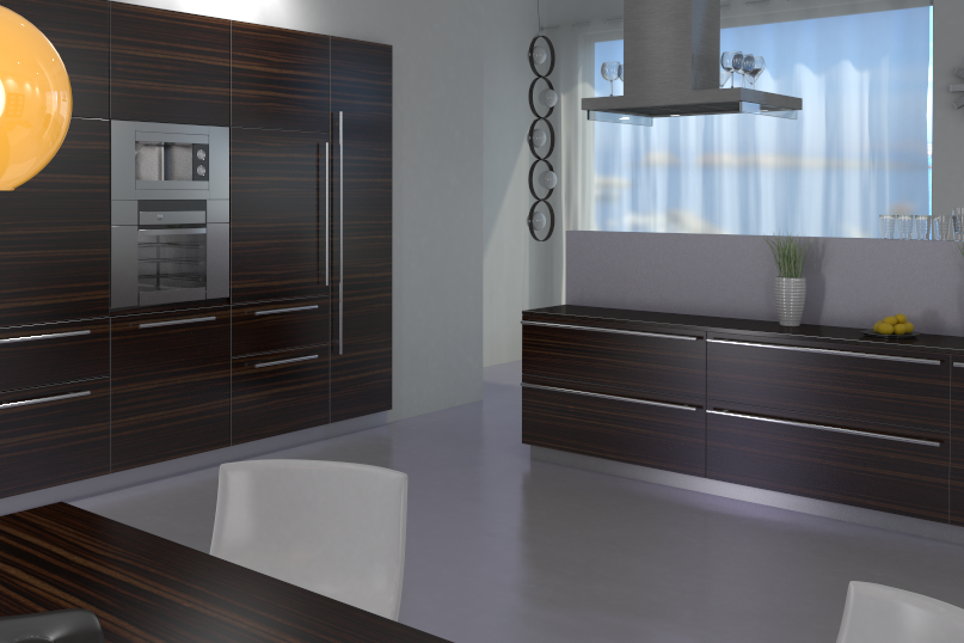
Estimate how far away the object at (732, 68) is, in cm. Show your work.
Opposite edges: (732, 51), (732, 88)
Actual size ~ 20.6 cm
Size in the image = 88 - 51 = 37 px
Focal length ~ 1060 px
Depth = focal length * actual size / size in the image = 1060 * 20.6 / 37 = 590.2 cm
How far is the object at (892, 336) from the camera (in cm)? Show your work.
Opposite edges: (861, 334), (917, 336)
Actual size ~ 26.2 cm
Size in the image = sqrt((917 - 861)**2 + (336 - 334)**2) = 56 px
Depth = focal length * actual size / size in the image = 1060 * 26.2 / 56 = 495.9 cm
